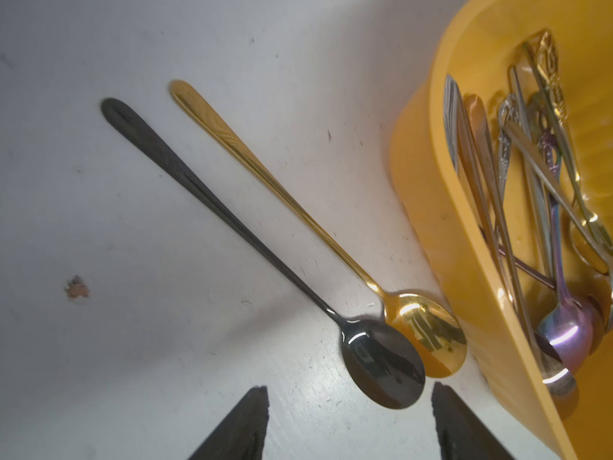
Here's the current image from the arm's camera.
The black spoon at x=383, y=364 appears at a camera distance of 0.137 meters.
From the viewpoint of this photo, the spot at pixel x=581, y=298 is 0.170 meters away.
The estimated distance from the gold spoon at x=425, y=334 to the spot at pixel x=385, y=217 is 0.070 meters.
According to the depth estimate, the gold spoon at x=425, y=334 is 0.142 meters from the camera.
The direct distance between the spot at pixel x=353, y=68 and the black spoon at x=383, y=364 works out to 0.165 meters.
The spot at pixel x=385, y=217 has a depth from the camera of 0.161 meters.
